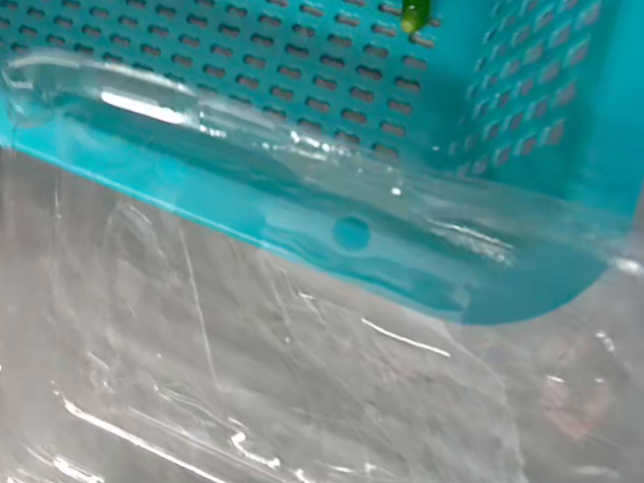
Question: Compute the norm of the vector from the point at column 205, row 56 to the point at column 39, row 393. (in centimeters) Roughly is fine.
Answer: approx. 15 cm

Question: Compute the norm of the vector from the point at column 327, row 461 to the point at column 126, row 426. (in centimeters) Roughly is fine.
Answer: approx. 8 cm

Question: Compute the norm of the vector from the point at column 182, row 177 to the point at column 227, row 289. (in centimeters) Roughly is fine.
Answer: approx. 11 cm

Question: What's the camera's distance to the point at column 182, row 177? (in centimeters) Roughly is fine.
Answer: approx. 17 cm

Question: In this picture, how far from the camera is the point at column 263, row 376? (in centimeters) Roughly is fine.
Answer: approx. 26 cm

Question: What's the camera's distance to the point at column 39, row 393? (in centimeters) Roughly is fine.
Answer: approx. 26 cm

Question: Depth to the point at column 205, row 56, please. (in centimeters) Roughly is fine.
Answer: approx. 28 cm

